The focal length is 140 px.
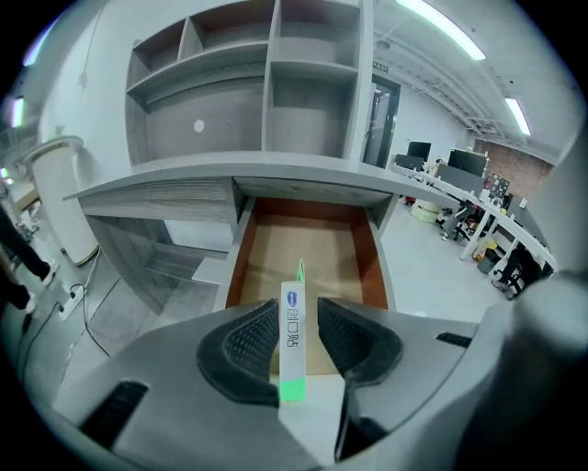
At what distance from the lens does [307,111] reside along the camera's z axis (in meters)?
0.386

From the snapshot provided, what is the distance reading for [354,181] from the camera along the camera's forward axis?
0.111 m

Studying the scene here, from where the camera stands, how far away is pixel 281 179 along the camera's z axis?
6.06 inches

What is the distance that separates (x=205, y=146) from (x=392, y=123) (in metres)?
3.857

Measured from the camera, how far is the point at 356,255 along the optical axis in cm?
21.7

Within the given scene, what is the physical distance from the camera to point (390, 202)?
163 millimetres

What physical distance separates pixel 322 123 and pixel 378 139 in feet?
12.040

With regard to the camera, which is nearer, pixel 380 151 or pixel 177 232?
pixel 177 232

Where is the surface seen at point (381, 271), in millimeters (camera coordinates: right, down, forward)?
(102, 44, 149)

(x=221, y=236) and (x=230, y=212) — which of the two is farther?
(x=221, y=236)

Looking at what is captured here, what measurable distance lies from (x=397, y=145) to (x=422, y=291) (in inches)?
134.19

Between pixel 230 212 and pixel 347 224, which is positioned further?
pixel 347 224

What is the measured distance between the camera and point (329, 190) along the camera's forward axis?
6.74 inches

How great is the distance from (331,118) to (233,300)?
57.7cm

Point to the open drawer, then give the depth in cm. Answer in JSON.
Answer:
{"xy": [243, 262], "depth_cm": 17.3}

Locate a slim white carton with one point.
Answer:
(291, 354)

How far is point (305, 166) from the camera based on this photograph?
0.345 feet

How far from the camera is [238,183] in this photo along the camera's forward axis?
16.2cm

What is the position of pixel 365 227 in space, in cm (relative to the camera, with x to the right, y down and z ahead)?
(10.4, -1.1, 20.0)
